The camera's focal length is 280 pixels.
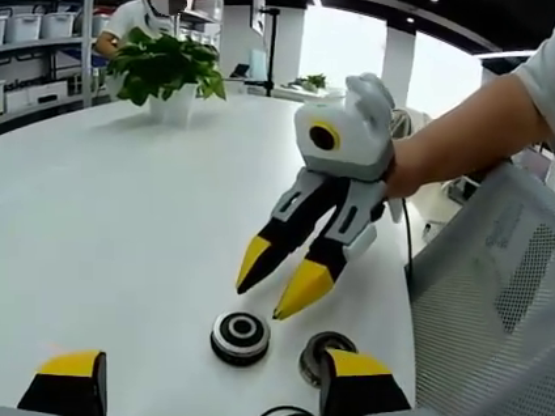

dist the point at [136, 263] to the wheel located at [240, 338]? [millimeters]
136 millimeters
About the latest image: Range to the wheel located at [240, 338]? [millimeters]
172 millimeters
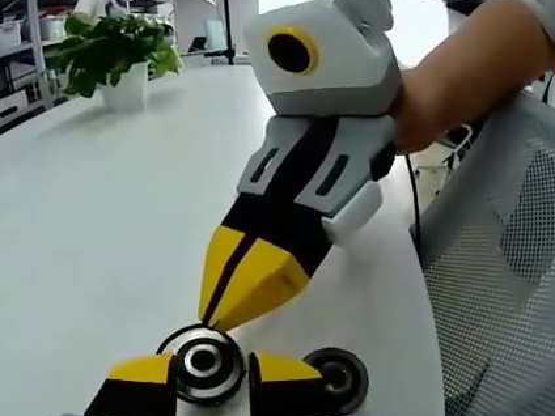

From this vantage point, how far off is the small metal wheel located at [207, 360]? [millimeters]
123 millimeters
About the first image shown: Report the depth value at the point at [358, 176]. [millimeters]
226 millimeters
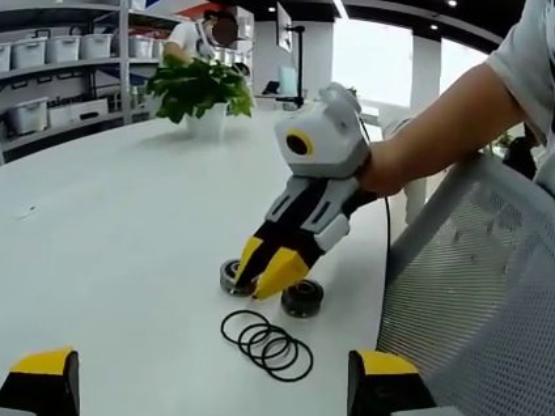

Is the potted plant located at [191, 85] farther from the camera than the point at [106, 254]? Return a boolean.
true
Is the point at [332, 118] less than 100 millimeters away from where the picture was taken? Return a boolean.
false
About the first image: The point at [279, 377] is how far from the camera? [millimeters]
170 millimeters
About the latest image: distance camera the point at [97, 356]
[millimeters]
175 millimeters
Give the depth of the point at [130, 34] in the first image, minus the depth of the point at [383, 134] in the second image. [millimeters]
475 millimeters
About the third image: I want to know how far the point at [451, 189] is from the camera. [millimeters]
318 millimeters
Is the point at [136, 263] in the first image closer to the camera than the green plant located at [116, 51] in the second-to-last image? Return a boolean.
true
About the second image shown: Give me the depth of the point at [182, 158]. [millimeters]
363 millimeters
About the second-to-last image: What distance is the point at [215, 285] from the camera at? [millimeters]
121 millimeters
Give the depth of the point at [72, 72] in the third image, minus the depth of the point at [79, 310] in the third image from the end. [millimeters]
1754 millimeters
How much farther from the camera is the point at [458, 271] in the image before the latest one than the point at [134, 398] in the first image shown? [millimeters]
82 millimeters
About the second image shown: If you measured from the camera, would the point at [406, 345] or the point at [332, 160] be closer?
the point at [332, 160]
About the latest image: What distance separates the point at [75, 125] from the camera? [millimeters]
1789 millimeters
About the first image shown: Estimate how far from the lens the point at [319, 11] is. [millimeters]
4277 millimeters
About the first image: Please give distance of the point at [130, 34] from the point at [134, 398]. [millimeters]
852 millimeters
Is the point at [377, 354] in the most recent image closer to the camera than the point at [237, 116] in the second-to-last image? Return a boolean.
true
